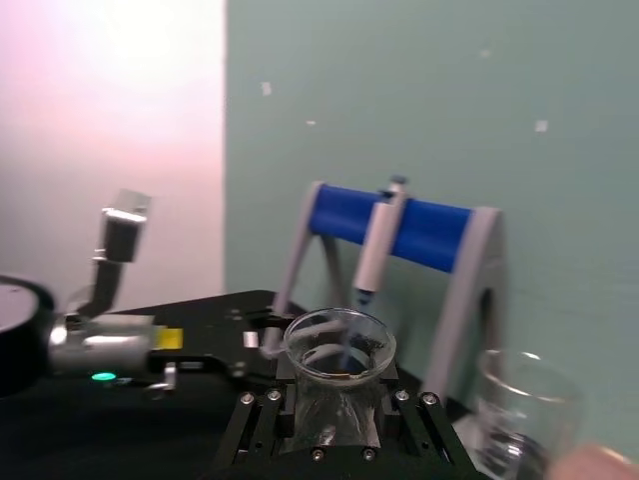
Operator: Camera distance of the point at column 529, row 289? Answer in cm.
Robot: 44.0 cm.
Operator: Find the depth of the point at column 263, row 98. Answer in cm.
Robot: 87.1 cm.
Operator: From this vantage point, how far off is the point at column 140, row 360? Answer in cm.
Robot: 34.2 cm.
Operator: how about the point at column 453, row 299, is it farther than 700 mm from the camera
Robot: Nope.
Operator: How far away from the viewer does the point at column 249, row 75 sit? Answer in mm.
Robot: 912 mm.
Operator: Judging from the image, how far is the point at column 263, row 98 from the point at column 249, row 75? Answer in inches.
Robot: 3.5 in.
